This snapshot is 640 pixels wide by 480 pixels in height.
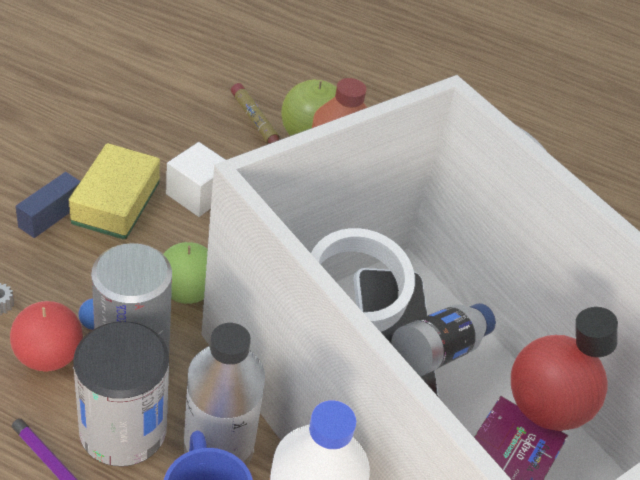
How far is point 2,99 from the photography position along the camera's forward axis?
1.11 m

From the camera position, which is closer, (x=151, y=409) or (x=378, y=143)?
(x=151, y=409)

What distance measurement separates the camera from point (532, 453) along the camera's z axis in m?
0.79

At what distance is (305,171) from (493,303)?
0.820 ft

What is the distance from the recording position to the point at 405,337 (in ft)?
2.68

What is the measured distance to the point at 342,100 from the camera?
0.97 m

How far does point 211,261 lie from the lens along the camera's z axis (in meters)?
0.84

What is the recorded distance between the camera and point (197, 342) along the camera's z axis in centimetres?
91.8

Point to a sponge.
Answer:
(115,191)

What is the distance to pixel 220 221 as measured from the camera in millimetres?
795

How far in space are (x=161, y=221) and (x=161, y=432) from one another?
27.2cm

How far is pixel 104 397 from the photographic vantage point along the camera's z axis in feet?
2.44

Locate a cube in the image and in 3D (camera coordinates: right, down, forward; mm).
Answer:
[192, 178], at (-131, -63, 1000)

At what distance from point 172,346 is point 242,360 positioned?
0.19m

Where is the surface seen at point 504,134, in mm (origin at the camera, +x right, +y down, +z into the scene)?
(161, -92, 849)

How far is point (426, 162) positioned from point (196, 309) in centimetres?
26.4

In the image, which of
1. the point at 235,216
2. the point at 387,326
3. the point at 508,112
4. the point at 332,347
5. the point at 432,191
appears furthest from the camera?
the point at 508,112

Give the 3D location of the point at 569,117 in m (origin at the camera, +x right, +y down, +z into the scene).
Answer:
(0.317, -0.155, 1.235)

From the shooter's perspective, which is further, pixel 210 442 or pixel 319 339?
pixel 210 442
